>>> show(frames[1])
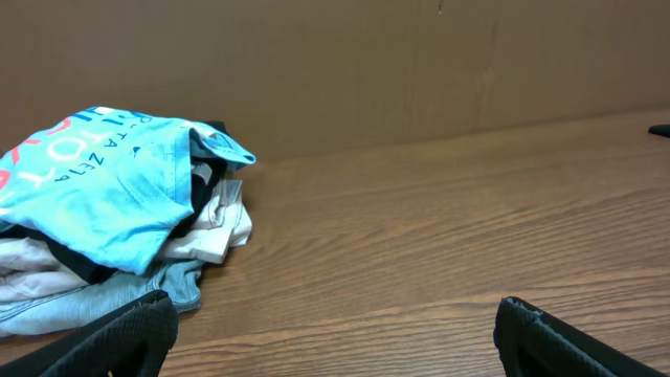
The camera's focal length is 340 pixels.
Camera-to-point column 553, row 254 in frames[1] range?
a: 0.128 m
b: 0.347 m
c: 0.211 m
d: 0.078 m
b: 0.347 m
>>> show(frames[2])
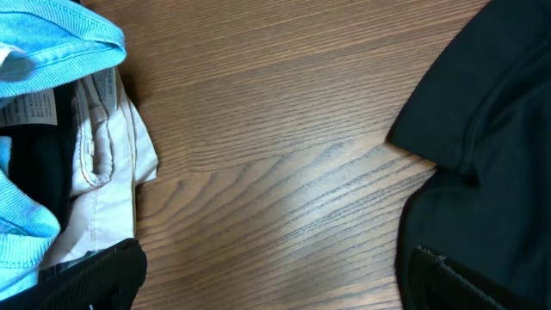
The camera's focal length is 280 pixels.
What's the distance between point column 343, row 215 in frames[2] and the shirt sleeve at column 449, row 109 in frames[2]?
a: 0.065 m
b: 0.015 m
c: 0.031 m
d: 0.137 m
d: 0.137 m
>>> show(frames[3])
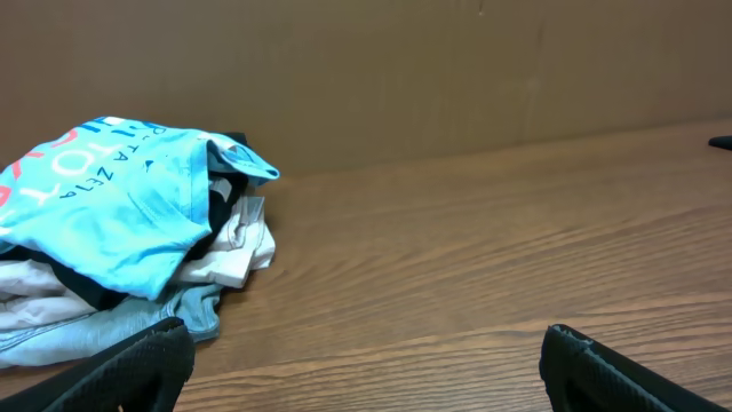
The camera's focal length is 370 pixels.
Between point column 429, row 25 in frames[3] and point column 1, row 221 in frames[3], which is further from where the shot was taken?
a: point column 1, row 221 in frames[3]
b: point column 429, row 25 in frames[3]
b: point column 429, row 25 in frames[3]
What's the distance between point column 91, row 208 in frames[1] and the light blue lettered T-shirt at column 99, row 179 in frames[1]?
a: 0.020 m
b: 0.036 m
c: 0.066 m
b: 0.036 m
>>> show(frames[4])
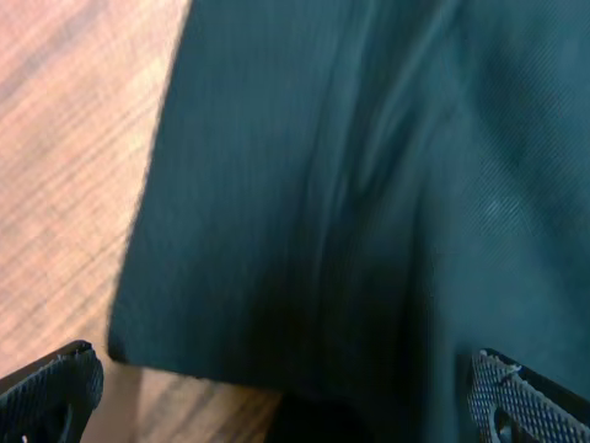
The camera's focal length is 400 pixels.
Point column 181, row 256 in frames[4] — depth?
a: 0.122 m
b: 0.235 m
a: 0.122 m
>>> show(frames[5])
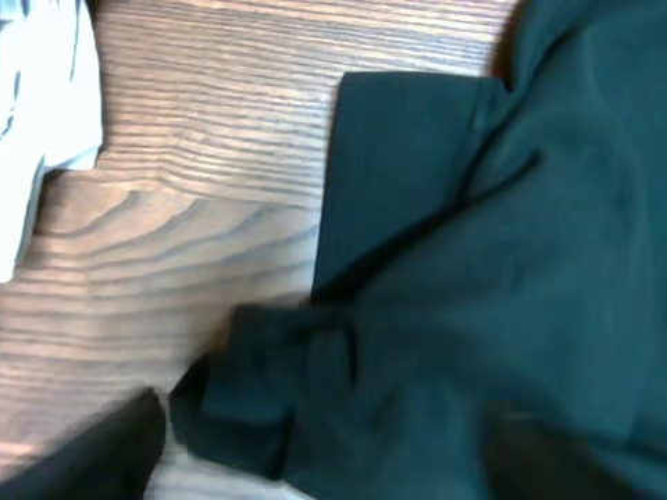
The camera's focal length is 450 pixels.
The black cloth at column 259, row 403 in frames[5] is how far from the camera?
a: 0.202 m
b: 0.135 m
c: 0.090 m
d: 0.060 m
a: 0.202 m
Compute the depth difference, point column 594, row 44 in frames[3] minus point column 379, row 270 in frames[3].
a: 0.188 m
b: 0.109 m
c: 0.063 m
a: 0.188 m
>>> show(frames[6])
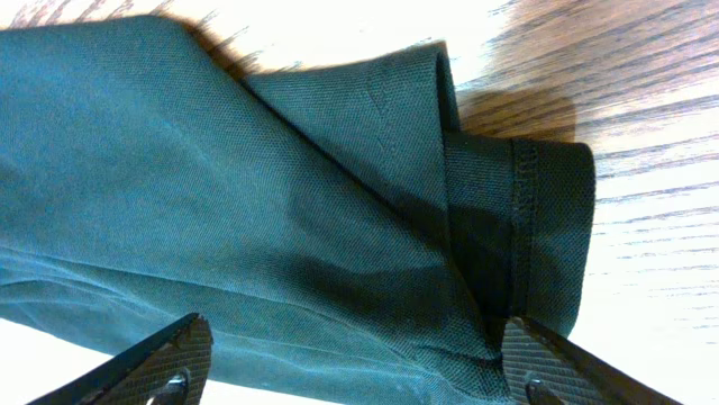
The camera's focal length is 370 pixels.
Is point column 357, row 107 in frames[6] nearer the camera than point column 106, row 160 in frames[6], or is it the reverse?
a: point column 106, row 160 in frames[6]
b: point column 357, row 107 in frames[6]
b: point column 357, row 107 in frames[6]
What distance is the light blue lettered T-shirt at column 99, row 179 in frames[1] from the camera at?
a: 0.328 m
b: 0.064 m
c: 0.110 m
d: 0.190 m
a: 0.328 m
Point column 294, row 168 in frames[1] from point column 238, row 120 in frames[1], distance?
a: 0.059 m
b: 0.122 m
b: 0.122 m
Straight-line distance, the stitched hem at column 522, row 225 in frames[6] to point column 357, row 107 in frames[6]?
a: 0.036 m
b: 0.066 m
b: 0.066 m
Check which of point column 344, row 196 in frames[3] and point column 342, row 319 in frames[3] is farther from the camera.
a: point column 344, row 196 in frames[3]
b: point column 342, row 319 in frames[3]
a: point column 344, row 196 in frames[3]
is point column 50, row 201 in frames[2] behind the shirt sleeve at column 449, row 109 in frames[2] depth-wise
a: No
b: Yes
a: No
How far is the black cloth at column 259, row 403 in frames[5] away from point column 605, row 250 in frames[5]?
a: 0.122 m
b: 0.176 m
b: 0.176 m
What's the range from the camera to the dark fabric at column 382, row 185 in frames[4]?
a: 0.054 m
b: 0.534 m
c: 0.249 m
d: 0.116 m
d: 0.116 m
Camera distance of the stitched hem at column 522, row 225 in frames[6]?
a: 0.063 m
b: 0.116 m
b: 0.116 m
